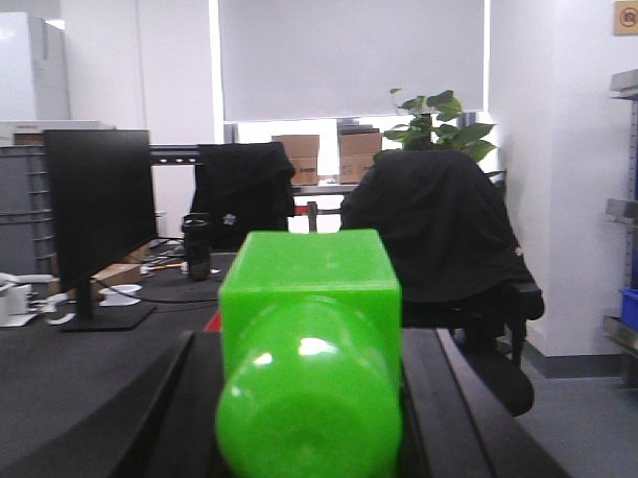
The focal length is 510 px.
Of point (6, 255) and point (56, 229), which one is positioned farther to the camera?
point (6, 255)

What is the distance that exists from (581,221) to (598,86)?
0.584 meters

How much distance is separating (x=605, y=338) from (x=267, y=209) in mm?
1637

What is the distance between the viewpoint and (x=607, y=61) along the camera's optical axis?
2191 mm

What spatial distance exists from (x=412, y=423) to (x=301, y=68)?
10.554 feet

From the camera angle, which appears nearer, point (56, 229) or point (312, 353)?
point (312, 353)

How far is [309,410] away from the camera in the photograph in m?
0.074

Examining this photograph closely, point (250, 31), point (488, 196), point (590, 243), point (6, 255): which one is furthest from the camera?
point (250, 31)

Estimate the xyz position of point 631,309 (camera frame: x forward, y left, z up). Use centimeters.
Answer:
(216.0, -126.6, -28.4)

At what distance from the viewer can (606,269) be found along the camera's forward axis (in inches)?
92.36

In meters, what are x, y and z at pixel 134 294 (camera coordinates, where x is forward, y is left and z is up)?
(1.412, 0.506, -0.153)

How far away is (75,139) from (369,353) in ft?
3.629

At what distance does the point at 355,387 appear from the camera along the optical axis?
0.076 metres

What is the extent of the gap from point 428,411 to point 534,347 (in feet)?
8.892

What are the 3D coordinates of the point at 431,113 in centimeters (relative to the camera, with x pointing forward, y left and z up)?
(285.9, -62.5, 69.9)

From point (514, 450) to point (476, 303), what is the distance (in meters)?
1.806

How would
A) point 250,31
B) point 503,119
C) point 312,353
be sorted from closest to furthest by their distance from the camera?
point 312,353
point 503,119
point 250,31

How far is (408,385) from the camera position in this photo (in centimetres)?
9.0

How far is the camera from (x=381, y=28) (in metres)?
3.067

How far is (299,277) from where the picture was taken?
0.091 m

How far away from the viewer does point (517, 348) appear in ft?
5.660

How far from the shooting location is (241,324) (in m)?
0.087

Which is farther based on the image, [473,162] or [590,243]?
[590,243]
